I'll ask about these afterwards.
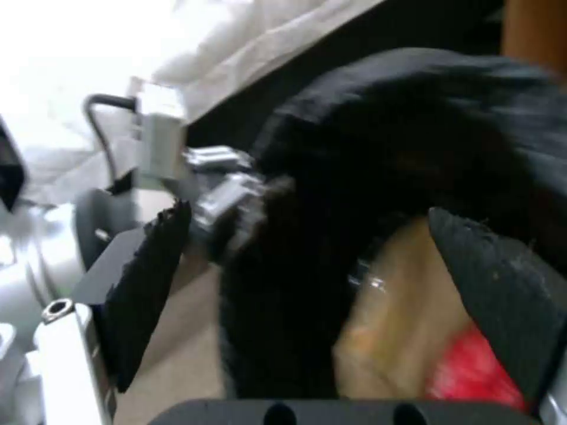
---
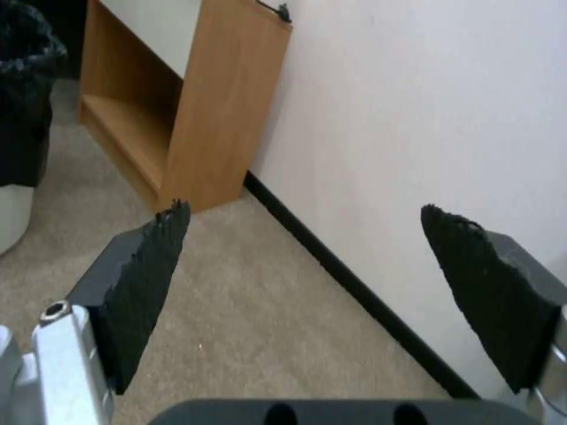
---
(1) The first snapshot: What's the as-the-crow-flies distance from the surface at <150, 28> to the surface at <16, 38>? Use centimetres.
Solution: The vector from the surface at <150, 28> to the surface at <16, 38> has a length of 16.3 cm.
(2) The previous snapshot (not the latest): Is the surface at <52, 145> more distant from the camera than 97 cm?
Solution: no
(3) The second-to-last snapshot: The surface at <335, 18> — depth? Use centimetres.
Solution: The distance from the camera to the surface at <335, 18> is 50.1 cm.
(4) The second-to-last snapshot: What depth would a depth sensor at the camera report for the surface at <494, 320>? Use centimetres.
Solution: The distance between the lens and the surface at <494, 320> is 8.7 cm.
